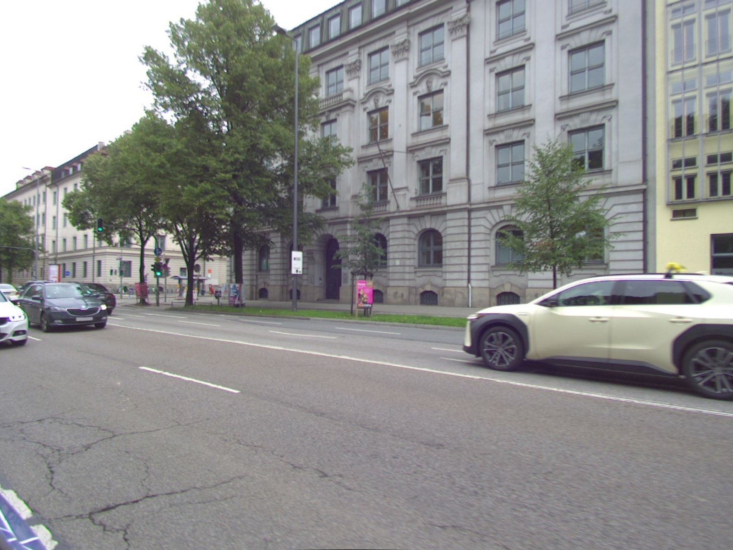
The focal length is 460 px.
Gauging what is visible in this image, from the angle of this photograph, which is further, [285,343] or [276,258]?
[276,258]

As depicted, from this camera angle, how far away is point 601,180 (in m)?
23.1

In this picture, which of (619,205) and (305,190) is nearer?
(619,205)

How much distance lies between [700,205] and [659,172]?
2.24 meters

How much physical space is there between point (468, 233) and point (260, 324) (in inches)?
524

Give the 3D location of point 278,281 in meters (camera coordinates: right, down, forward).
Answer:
(-7.35, 0.50, 38.09)

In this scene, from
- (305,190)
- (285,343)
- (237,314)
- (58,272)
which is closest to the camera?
(285,343)

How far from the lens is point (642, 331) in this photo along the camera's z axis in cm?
633

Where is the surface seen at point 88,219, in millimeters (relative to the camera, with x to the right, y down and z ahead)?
(-20622, -3967, 33294)

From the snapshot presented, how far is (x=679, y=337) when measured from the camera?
19.8 feet

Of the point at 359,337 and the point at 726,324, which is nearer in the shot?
the point at 726,324

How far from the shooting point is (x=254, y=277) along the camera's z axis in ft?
134

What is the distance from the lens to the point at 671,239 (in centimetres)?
2103

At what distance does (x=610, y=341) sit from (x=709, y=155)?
18.8 metres

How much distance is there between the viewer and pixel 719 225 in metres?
20.0

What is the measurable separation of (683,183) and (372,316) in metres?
15.0

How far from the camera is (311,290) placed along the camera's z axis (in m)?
35.4

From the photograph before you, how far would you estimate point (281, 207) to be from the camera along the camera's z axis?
1231 inches

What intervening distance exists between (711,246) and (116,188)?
34.3 m

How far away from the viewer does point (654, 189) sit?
21714 mm

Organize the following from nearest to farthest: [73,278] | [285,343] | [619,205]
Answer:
1. [285,343]
2. [619,205]
3. [73,278]

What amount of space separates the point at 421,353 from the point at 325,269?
25643 millimetres

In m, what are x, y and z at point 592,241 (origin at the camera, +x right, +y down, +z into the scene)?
(7.54, -1.08, 15.47)
